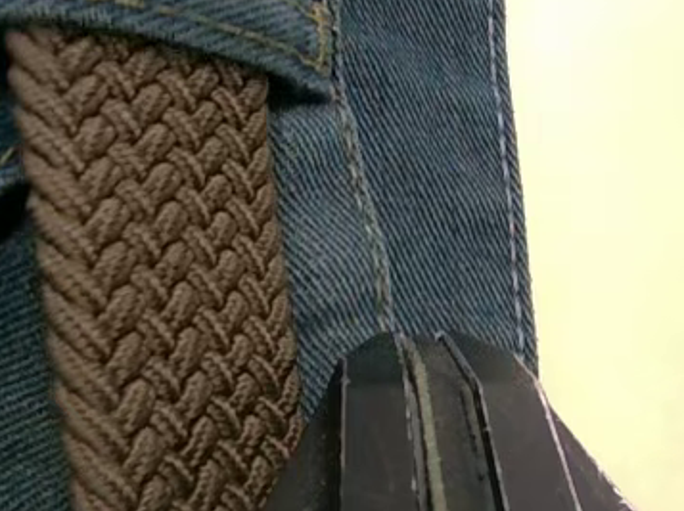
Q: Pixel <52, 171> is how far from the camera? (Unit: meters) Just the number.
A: 0.079
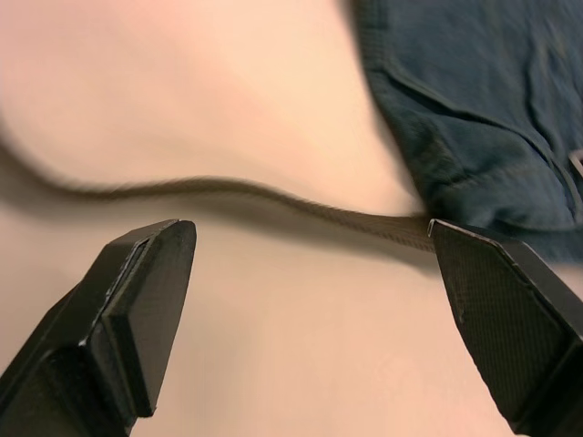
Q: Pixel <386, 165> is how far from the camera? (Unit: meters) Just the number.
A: 0.225
